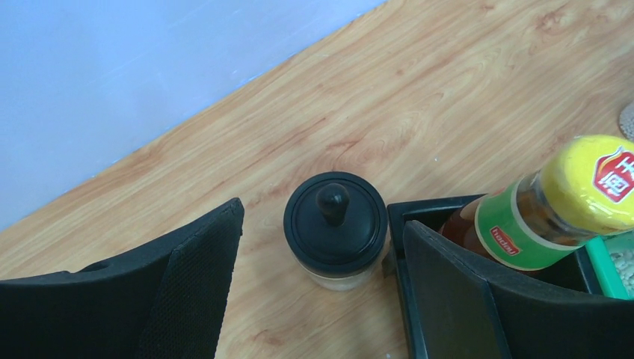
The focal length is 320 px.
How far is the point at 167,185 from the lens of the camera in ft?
1.077

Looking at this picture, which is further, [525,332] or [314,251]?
[314,251]

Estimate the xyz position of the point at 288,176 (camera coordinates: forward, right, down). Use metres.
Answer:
(0.322, -0.034, -0.006)

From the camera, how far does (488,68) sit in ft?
1.170

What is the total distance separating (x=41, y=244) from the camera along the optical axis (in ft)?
1.024

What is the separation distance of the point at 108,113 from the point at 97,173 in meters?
0.080

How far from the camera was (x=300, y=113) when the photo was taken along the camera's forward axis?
35.1 cm

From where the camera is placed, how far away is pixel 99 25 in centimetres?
24.0

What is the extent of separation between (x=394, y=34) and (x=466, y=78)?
0.336 ft

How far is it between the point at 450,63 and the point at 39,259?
46.9 cm

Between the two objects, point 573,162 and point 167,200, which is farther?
point 167,200

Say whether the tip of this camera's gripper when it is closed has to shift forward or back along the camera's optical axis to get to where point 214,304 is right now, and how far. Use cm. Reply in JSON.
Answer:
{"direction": "back", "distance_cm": 3.3}

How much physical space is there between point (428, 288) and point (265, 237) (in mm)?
206

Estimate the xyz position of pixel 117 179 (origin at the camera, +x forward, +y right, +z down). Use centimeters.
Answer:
(33.5, -21.4, -0.3)

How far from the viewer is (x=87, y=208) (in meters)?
0.324

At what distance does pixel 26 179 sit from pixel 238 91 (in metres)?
0.218

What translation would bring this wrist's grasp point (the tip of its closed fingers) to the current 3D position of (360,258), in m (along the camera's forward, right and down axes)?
(0.033, 0.022, 0.024)

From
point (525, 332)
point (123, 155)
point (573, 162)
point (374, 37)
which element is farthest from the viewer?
point (374, 37)

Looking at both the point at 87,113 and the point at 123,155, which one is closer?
the point at 87,113

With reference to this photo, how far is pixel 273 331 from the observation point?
0.268m

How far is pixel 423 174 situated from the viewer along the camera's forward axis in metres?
0.313

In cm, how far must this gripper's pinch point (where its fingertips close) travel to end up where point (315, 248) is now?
3.8

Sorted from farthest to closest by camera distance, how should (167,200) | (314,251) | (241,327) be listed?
(167,200)
(241,327)
(314,251)

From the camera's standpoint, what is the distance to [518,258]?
14.3 cm

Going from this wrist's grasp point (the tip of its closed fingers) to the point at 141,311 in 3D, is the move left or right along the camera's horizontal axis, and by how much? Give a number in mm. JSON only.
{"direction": "left", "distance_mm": 38}

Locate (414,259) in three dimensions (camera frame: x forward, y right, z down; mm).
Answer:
(131, 37, 31)

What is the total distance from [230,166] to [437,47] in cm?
27.1
